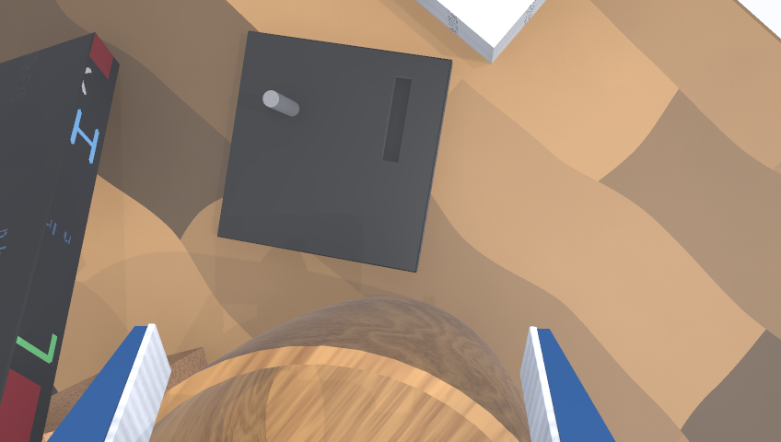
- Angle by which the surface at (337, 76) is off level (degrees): 0
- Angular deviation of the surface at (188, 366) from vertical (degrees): 0
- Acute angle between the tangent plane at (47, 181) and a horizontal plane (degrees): 39
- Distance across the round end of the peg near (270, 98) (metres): 0.006
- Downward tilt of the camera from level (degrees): 83
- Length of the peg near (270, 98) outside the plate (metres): 0.026
